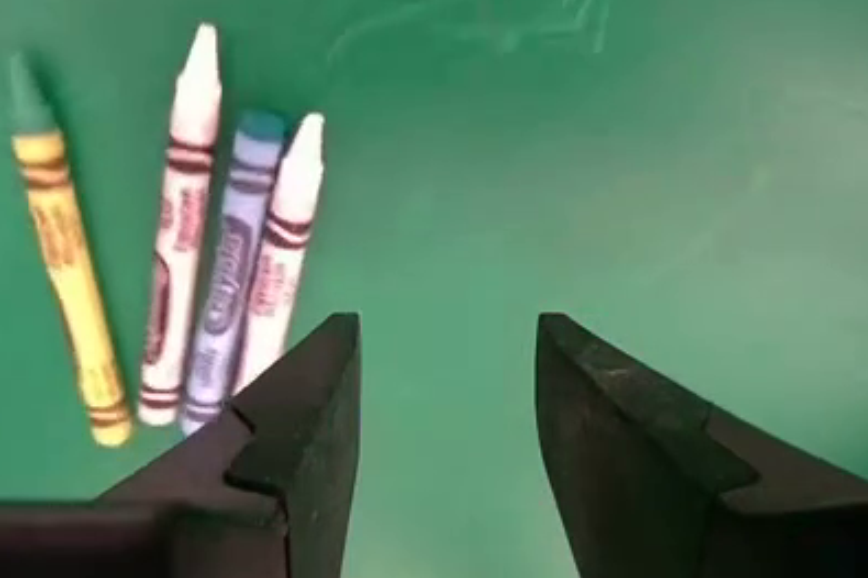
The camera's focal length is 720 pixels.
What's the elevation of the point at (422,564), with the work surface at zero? Approximately 0.000 m
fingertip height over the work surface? Approximately 0.039 m
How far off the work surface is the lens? Approximately 0.127 m
